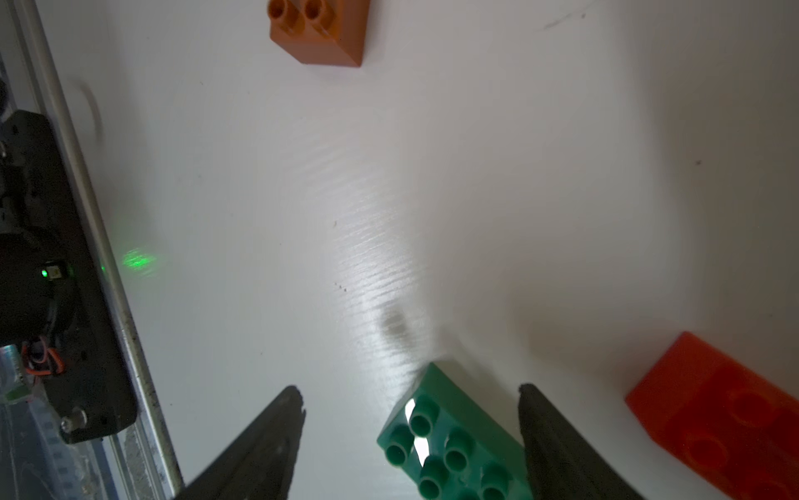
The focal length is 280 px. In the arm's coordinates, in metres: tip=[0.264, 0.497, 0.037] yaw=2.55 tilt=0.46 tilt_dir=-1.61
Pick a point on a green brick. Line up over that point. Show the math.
Green brick: at (450, 436)
Where the gripper would land: (413, 385)
Error right in the image ≈ 0.014 m
Error up in the image ≈ -0.014 m
Image right, in the arm's axes = (cos(yaw), sin(yaw)) = (cos(2.55), sin(2.55)) = (-0.830, 0.558)
Image up, in the arm's axes = (-sin(yaw), cos(yaw)) = (-0.558, -0.830)
Move = error right × image right + error up × image up = 0.014 × (-0.830, 0.558) + (-0.014) × (-0.558, -0.830) = (-0.004, 0.019) m
Goal = tip + move = (0.264, 0.497) + (-0.004, 0.019) = (0.260, 0.516) m
Distance to move = √((-0.004)² + 0.019²) = 0.019 m
Lined up before the move (within 0.02 m)? 0.019 < 0.02, so yes
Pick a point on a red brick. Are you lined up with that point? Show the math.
Red brick: at (712, 411)
Where the gripper would land: (413, 385)
Error right in the image ≈ 0.088 m
Error up in the image ≈ 0.009 m, ignoring height (the point only appears below the landing spot because of the viewpoint)
Image right, in the arm's axes = (cos(yaw), sin(yaw)) = (cos(2.55), sin(2.55)) = (-0.830, 0.558)
Image up, in the arm's axes = (-sin(yaw), cos(yaw)) = (-0.558, -0.830)
Move = error right × image right + error up × image up = 0.088 × (-0.830, 0.558) + 0.009 × (-0.558, -0.830) = (-0.078, 0.042) m
Goal = tip + move = (0.264, 0.497) + (-0.078, 0.042) = (0.186, 0.539) m
Distance to move = √((-0.078)² + 0.042²) = 0.089 m
Lined up (within 0.02 m)? 0.089 ≥ 0.02, so no
